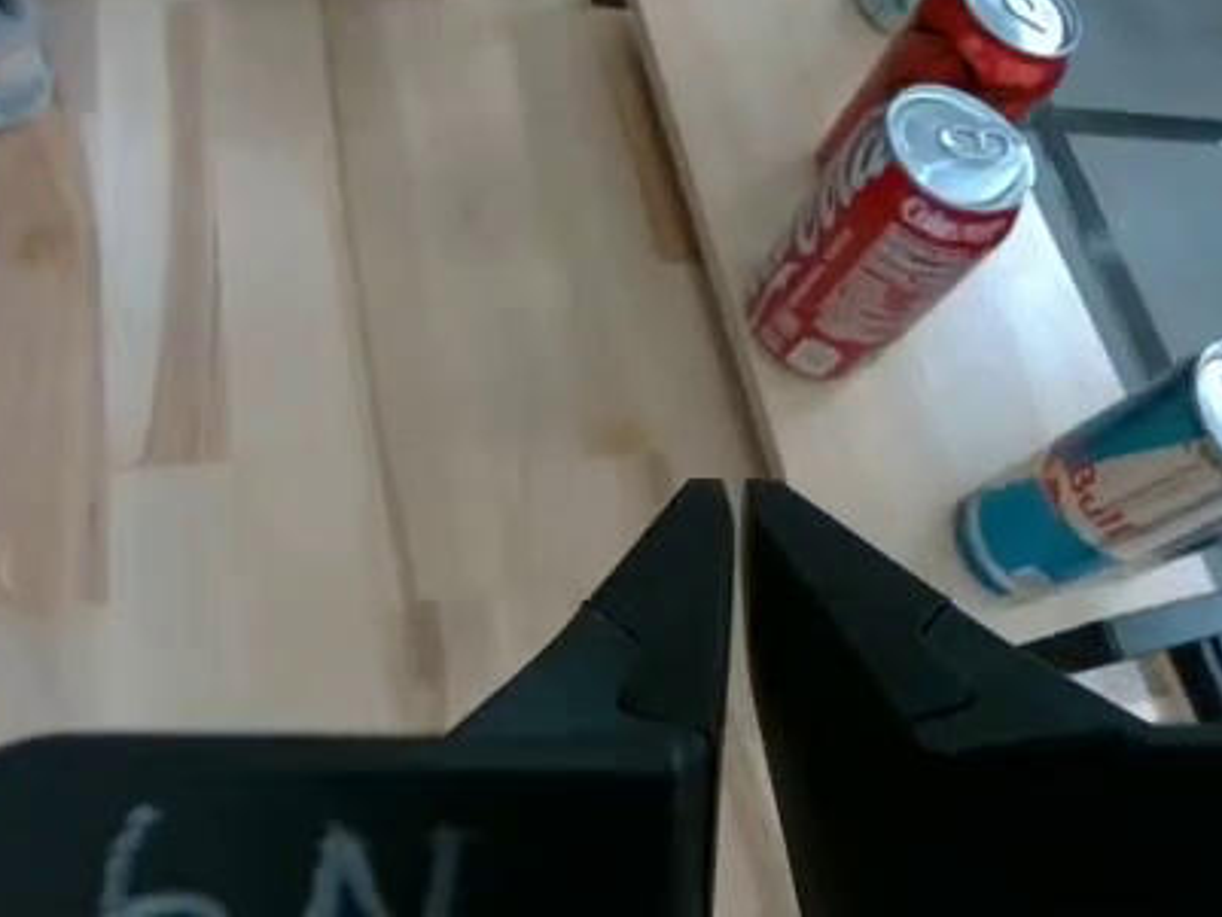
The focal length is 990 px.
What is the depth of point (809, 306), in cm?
38.3
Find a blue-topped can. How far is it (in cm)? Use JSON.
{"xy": [1202, 455], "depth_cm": 30.0}
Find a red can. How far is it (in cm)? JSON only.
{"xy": [912, 211], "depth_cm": 32.8}
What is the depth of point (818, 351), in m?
0.399
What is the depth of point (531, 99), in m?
0.507
